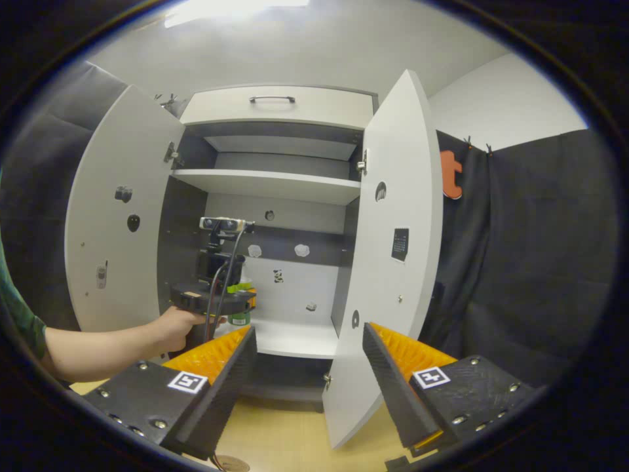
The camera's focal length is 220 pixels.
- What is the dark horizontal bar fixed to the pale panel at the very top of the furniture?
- It is a handle for pulling open the drawer.
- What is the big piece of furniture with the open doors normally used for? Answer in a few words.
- Storing things
- Find the distance between the surface at (312,254) and the camera. A rough figure will do. Don't use digits.
- Seventy-two centimetres
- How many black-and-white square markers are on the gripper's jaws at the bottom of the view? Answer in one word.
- Two
